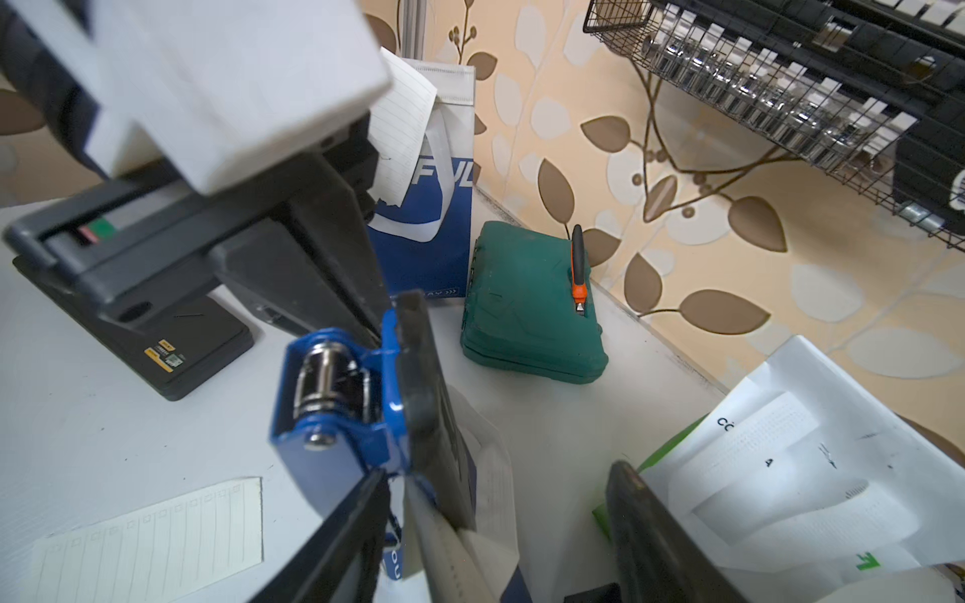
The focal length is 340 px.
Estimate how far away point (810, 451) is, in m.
0.216
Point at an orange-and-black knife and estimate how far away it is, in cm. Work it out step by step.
Pixel: (578, 260)
Opposite edges: (577, 224), (580, 314)
Apparent size = sqrt((580 - 577)**2 + (314 - 224)**2) = 90 px
Real size ~ 12.7 cm
Distance from the camera = focal length * real size / apparent size = 340 * 12.7 / 90 = 48.0 cm
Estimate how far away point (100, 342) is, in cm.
34.3
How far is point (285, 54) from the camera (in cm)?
5.6
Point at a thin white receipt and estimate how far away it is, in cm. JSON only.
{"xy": [156, 554], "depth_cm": 27.2}
